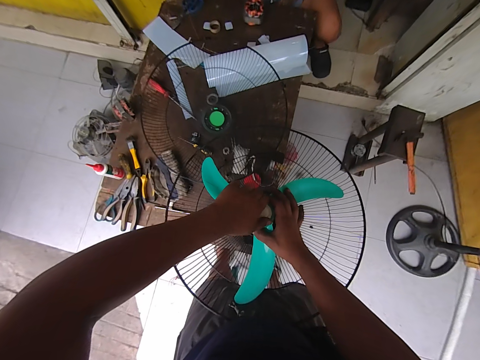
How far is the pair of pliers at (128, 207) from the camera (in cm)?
73.6
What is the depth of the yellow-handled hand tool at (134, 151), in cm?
76.6
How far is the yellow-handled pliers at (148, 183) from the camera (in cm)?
74.4
